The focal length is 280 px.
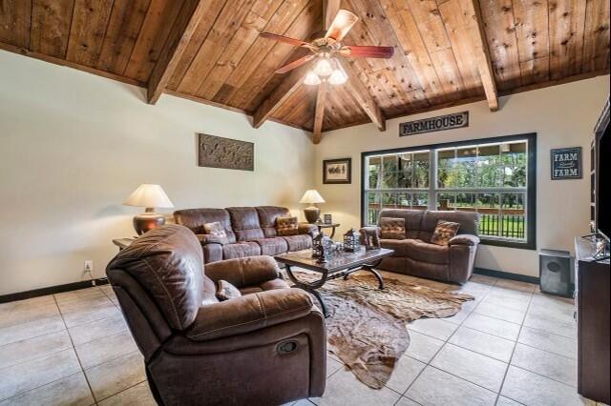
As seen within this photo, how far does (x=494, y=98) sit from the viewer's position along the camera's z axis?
3.89 m

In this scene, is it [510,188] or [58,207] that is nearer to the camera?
[58,207]

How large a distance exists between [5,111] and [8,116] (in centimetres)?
6

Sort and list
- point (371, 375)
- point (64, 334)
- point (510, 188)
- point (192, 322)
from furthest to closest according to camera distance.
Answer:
point (510, 188) > point (64, 334) > point (371, 375) > point (192, 322)

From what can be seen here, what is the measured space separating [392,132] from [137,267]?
4.93 m

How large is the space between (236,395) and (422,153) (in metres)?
4.75

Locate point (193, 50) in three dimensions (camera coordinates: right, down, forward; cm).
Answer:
(-145, -198, 363)

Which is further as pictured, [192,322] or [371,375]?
[371,375]

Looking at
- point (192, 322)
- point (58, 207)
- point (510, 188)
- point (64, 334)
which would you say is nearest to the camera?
point (192, 322)

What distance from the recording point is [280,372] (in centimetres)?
141

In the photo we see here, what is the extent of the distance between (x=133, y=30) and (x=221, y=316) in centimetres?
348

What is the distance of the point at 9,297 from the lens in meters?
3.06

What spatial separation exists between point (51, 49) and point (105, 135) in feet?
3.38

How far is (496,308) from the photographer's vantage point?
9.61ft

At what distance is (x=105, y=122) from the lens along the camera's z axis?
12.0 feet

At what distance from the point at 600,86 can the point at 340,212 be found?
164 inches

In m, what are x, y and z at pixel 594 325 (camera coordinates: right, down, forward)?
(1.55, 0.66, 1.51)

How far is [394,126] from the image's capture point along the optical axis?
17.0 feet

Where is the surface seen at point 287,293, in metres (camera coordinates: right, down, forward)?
(-0.09, 0.48, 1.50)

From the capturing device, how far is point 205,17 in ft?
10.6

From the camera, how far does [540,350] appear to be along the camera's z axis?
83.6 inches

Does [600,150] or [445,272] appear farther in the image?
[445,272]

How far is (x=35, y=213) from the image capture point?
321 cm
